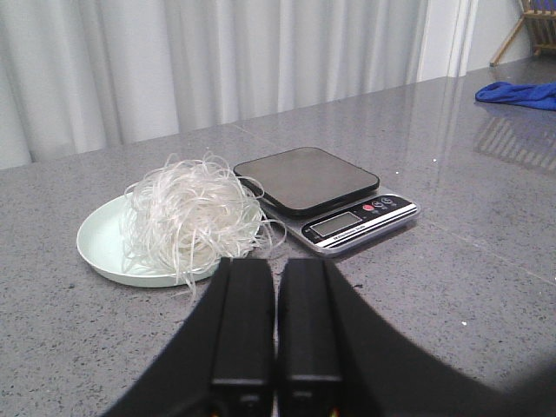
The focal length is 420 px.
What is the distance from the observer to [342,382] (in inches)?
2.98

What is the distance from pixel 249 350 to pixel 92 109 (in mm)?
686

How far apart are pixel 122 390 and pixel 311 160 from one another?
34.9 cm

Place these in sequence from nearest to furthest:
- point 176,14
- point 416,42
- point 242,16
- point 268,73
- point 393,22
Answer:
point 176,14 → point 242,16 → point 268,73 → point 393,22 → point 416,42

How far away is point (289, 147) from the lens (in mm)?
705

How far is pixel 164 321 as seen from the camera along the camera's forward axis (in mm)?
346

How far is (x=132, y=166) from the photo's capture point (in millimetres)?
640

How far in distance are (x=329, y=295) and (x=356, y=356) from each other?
0.086 ft

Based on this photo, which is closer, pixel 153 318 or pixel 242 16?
pixel 153 318

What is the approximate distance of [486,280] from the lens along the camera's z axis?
39.3 centimetres

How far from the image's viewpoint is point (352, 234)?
0.425 metres

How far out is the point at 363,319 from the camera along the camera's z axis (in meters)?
0.084

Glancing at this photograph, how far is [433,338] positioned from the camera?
329 millimetres

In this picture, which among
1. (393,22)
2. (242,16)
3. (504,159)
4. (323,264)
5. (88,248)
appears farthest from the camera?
(393,22)

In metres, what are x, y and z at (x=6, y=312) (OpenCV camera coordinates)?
(-0.228, 0.103, 0.360)

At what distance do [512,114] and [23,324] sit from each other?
893 millimetres

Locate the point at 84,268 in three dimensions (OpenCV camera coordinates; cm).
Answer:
(-18.6, 7.6, 41.1)

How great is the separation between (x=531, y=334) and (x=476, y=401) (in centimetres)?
33.0

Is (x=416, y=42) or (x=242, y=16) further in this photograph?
(x=416, y=42)

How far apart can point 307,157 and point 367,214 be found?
140mm

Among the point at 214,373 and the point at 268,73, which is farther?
the point at 268,73

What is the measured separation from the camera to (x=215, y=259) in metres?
0.372

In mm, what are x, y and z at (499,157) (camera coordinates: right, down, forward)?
(340, -48, 659)
